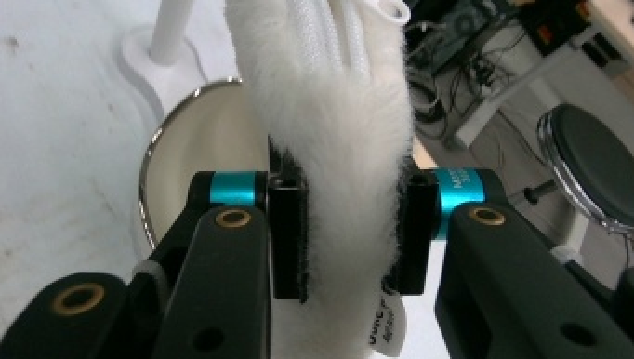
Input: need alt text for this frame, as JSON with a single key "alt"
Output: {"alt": "Black robot gripper with teal bands holding a fluffy white item, with a round stool in the background"}
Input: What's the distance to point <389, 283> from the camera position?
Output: Close to 102 mm.
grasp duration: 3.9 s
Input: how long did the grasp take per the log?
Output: The grasp took 3.9 s.
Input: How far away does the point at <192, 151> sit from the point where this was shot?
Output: About 227 mm from the camera.
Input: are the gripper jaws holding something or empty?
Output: holding something
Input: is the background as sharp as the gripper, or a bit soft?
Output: a bit soft
